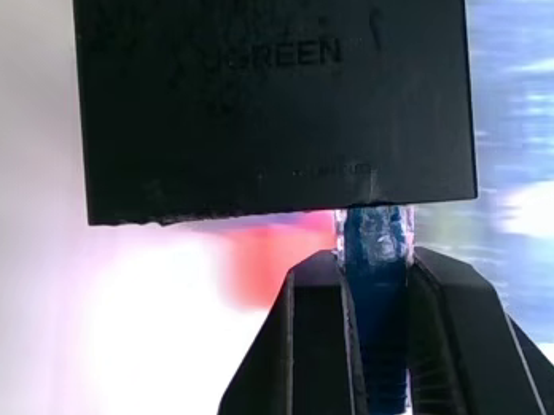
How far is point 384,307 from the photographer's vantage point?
0.288 feet

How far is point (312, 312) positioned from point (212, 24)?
0.128 feet

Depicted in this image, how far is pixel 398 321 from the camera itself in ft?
0.289

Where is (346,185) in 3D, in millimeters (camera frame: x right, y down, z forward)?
(9, -3, 83)

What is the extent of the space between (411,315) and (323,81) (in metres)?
0.033

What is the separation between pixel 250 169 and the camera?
83mm

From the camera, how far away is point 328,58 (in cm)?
8.3

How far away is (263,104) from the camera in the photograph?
83mm

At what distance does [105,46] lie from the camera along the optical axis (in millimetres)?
82

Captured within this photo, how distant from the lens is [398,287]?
8.8 centimetres

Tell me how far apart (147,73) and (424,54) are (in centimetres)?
3.6

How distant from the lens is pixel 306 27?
82 millimetres

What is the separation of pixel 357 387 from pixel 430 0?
50 mm

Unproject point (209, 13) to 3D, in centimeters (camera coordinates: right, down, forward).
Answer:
(-0.9, -2.5, 8.2)

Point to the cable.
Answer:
(379, 326)
